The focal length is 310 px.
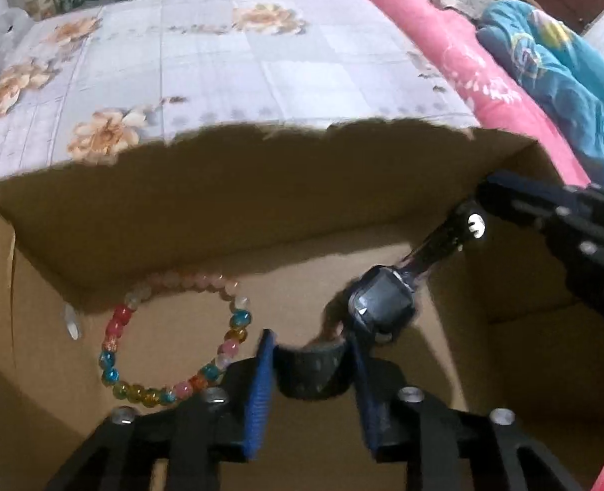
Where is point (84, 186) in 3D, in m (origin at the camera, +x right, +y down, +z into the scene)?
(-0.078, -0.022, 0.088)

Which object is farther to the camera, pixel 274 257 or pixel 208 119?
pixel 208 119

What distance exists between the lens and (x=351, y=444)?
0.520ft

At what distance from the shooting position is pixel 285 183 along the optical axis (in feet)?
0.443

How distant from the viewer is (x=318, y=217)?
179 mm

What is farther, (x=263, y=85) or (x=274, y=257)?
(x=263, y=85)

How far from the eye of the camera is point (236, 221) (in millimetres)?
153

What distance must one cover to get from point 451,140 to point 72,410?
22.3cm

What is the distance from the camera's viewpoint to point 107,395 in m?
0.134

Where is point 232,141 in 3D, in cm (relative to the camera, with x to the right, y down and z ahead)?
(-2.4, -3.6, 10.0)

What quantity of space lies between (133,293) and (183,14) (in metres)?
0.366

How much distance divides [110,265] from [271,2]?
17.14 inches

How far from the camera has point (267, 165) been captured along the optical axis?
11.9cm

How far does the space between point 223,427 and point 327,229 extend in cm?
15.2

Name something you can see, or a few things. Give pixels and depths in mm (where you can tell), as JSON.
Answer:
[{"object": "bead bracelet", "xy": [171, 340]}, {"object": "watch", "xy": [379, 307], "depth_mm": 169}, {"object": "cardboard box", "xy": [261, 185], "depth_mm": 130}]

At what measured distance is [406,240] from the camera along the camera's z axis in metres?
0.227

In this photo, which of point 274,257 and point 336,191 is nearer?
point 336,191

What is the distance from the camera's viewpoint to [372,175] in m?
0.152
